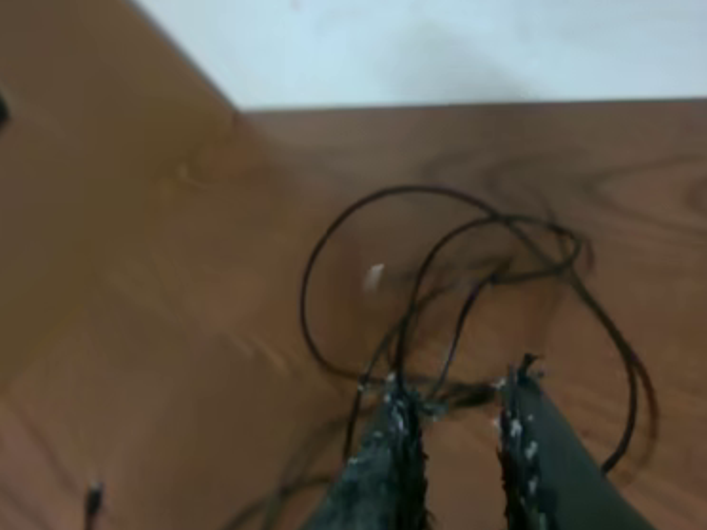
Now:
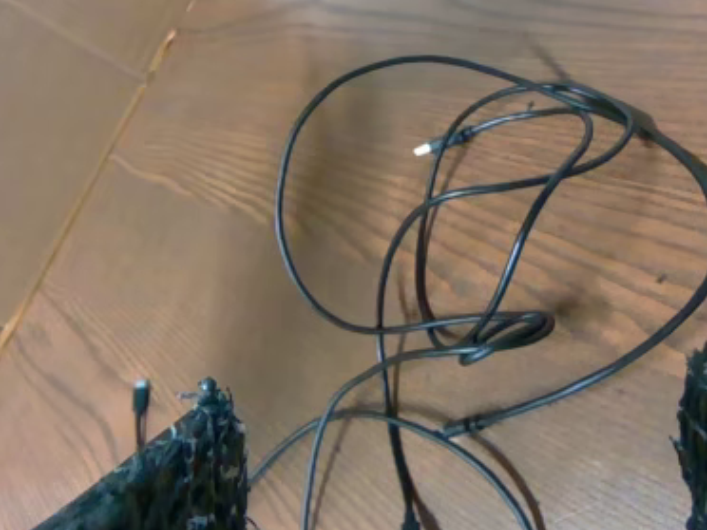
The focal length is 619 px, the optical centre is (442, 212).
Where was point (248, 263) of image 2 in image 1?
[234, 386]
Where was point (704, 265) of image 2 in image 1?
[619, 424]
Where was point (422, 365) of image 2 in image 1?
hidden
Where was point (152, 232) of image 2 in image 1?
[142, 347]
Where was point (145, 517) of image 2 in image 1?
on the gripper
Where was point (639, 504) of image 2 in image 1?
out of view
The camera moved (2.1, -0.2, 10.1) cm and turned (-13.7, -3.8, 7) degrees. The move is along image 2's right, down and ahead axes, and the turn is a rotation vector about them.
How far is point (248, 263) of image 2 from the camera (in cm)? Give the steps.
Match in image 1: (234, 386)
Lens distortion: small
With the camera's turn undone = (234, 386) rotated by (13.7, 3.8, -7) degrees = (299, 252)
Parallax in x = 299 - 248 = 51 px
Pixels from centre = 299 - 442 = -143 px
Depth = (focal length · move right - pixels from centre · move ahead) / parallax = (619 · 2.1 - (-143) · 10.1) / 51 = (1299.9 - (-1444.3)) / 51 = 2744.2 / 51 = 53.8 cm
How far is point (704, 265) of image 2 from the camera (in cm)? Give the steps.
Match in image 1: (619, 424)
Lens distortion: small
With the camera's turn undone = (619, 424) rotated by (13.7, 3.8, -7) degrees = (670, 247)
Parallax in x = 670 - 704 = -34 px
Pixels from centre = 670 - 442 = 228 px
Depth = (focal length · move right - pixels from centre · move ahead) / parallax = (619 · 2.1 - 228 · 10.1) / (-34) = (1299.9 - 2302.8) / (-34) = -1002.9 / (-34) = 29.5 cm
